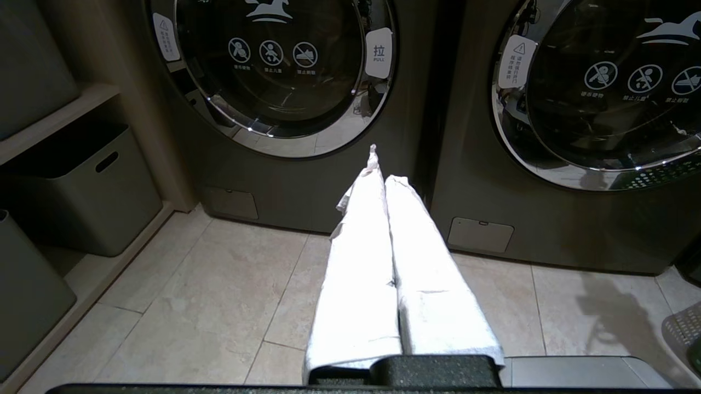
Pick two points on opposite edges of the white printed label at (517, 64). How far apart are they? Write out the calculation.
Actual span ≈ 5.5 cm
Edges: (501, 59), (528, 67)
Span in the image = √((528 − 501)² + (67 − 59)²) = 28 px
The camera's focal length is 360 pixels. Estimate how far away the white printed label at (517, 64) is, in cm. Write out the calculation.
Distance from the camera = focal length × actual span / span in the image = 360 × 5.5 / 28 = 70.7 cm
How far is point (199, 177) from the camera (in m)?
1.078
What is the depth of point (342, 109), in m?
0.835
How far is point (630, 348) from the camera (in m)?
0.847
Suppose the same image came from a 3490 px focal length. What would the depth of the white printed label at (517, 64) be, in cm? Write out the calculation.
Distance from the camera = focal length × actual span / span in the image = 3490 × 5.5 / 28 = 685.5 cm
